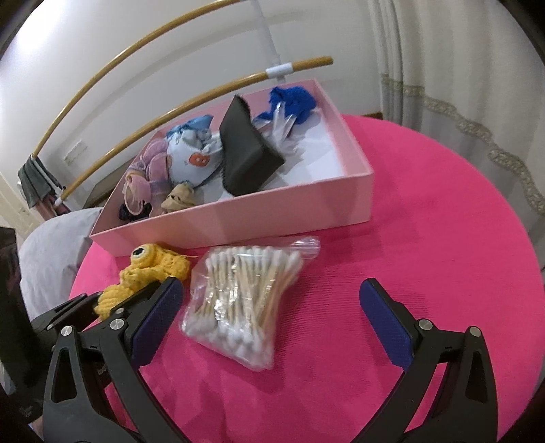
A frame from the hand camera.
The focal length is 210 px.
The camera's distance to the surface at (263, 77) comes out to 86.0 cm.
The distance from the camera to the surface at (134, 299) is 12.3 cm.
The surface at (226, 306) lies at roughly 11.1 cm from the camera.
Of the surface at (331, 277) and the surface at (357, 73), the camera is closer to the surface at (331, 277).
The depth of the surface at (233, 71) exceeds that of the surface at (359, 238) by 93.3 cm.
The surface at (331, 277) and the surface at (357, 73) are 163.4 cm apart.
